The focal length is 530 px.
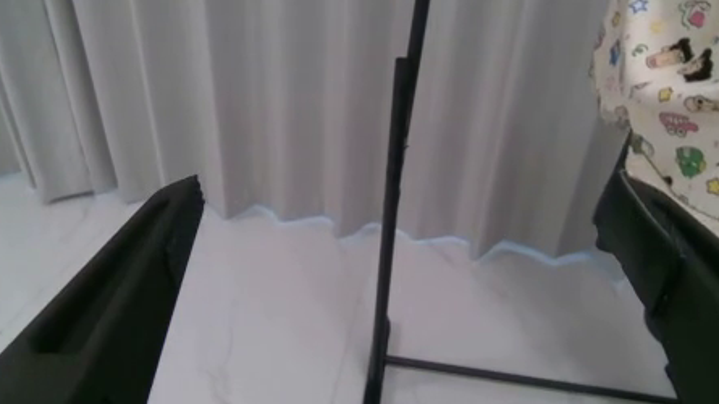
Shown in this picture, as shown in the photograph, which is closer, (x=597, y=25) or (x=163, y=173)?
(x=597, y=25)

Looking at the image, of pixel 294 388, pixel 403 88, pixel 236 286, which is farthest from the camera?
pixel 236 286

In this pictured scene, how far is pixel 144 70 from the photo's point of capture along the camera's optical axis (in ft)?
4.686

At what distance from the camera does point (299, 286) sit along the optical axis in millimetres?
1453

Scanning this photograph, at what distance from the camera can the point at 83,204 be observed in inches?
66.01

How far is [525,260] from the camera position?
1.615 meters

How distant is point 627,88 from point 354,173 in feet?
2.874

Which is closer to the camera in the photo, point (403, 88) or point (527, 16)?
point (403, 88)

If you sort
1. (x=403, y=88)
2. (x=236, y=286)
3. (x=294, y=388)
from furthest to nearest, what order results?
(x=236, y=286) > (x=294, y=388) > (x=403, y=88)

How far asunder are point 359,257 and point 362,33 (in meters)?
0.642

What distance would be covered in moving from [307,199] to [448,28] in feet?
2.210

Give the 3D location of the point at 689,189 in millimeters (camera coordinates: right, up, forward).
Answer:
(474, 17, 749)

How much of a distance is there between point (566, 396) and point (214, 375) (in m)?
0.807

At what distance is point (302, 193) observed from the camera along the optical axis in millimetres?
1651

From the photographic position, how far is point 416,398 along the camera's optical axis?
116.8 cm

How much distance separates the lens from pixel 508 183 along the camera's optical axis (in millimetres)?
1529

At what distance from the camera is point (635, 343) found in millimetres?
1348

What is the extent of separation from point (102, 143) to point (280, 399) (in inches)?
39.15

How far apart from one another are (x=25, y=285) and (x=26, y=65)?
61.5 centimetres

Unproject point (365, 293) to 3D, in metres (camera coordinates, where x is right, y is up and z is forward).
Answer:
(0.019, -0.255, 1.451)

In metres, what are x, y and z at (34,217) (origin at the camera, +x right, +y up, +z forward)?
(-1.001, -0.048, 1.610)

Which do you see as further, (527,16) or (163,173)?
(163,173)

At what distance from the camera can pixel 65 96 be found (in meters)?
1.541
